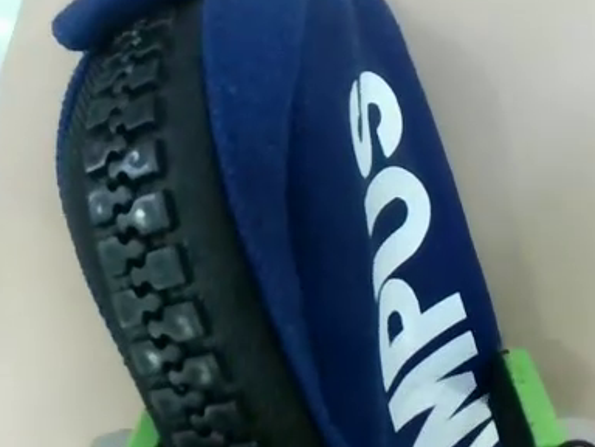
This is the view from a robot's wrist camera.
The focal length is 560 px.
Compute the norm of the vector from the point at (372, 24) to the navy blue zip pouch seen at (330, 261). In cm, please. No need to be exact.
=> 5 centimetres.
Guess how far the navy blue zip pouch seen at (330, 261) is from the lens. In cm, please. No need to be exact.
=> 9 centimetres.
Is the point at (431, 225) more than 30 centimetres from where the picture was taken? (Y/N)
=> N.
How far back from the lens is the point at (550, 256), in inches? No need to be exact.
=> 6 inches.
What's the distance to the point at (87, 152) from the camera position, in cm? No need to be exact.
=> 8 centimetres.
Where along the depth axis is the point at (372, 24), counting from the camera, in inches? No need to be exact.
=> 4 inches.
